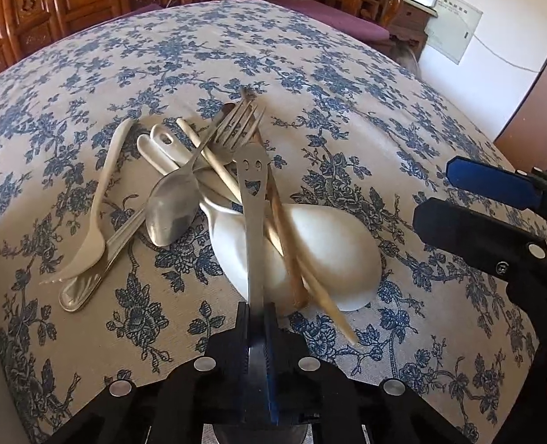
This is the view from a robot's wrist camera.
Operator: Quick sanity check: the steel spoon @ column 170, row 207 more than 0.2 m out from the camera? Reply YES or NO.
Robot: NO.
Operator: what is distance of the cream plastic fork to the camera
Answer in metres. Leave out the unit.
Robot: 0.138
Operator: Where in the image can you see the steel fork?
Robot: column 234, row 127
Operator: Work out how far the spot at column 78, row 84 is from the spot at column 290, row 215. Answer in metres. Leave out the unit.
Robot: 0.297
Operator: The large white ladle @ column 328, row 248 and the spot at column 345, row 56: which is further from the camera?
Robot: spot at column 345, row 56
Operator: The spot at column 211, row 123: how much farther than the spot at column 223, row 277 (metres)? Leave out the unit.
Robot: 0.061
